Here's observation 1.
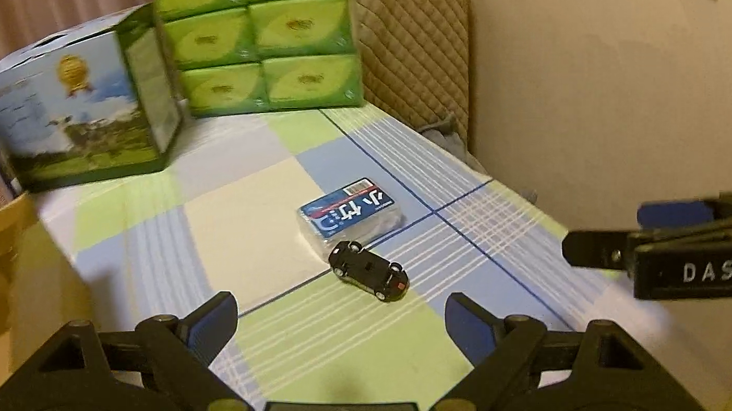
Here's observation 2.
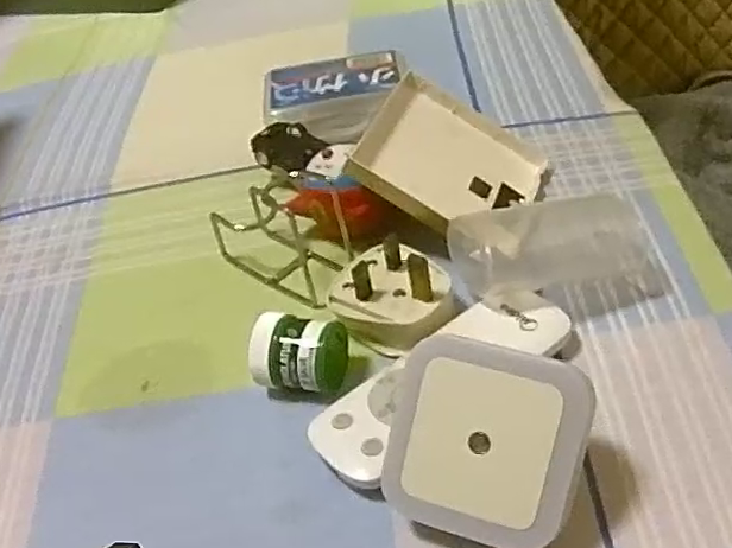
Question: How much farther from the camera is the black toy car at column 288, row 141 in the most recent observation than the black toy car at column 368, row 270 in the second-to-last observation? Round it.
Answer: 0.16 meters

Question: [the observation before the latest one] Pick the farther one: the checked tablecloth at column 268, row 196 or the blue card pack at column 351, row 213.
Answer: the checked tablecloth

